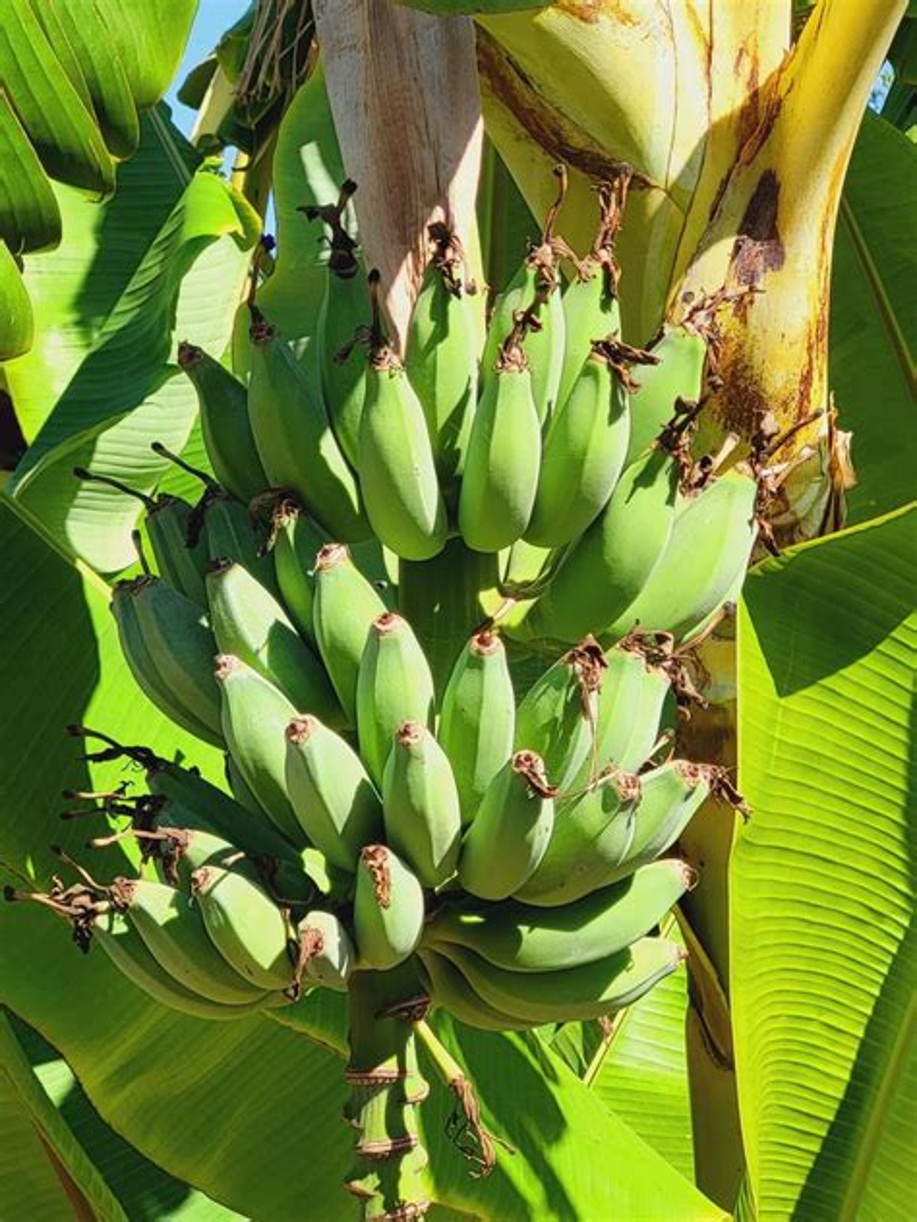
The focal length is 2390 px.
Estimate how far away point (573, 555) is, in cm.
125.7
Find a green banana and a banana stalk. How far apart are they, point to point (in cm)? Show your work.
Green banana: at (397, 457), depth ~ 120.1 cm
Banana stalk: at (385, 1095), depth ~ 121.2 cm
Difference across the image ~ 32.3 cm
Depth difference = 121.2 - 120.1 = 1.1 cm
Total distance = sqrt(difference across the image**2 + depth difference**2) = sqrt(32.3**2 + 1.1**2) = 32.3 cm
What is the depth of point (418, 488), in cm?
120.8
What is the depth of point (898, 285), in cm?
181.5
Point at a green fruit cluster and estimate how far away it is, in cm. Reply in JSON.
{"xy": [353, 687], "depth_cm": 122.3}
